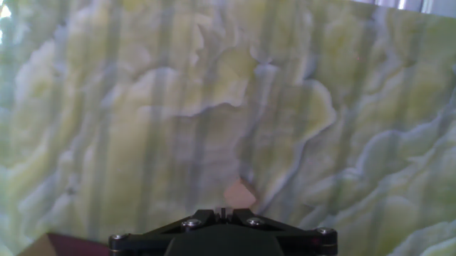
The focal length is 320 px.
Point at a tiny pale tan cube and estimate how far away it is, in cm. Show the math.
Pixel: (239, 193)
Endpoints: (230, 186), (250, 206)
Span in pixels = √((250 - 230)² + (206 - 186)²) = 28 px
Physical span ≈ 2.4 cm
Distance from the camera = focal length × physical span / span in pixels = 320 × 2.4 / 28 = 27.4 cm
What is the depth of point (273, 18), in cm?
25.5
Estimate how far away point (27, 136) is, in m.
0.265
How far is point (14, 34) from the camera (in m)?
0.253
